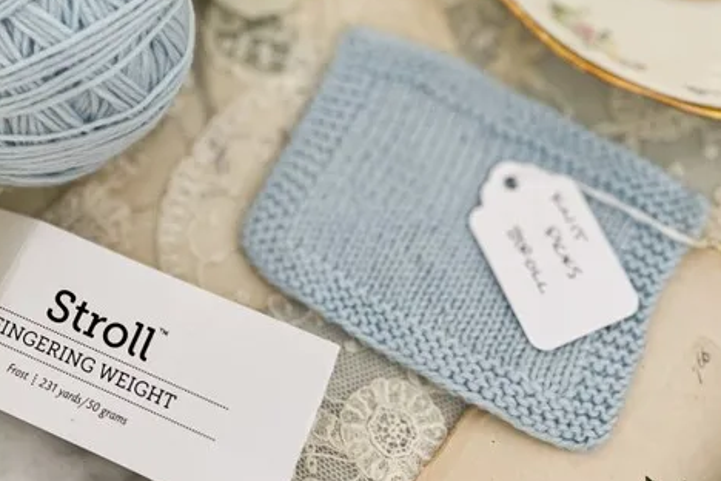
farther item, the ball of light blue yarn at [25, 13] vs the knitted swatch at [422, 248] - The knitted swatch
point-to-point distance the knitted swatch at [422, 248]–the white paper tag at [144, 366] - 7.5 cm
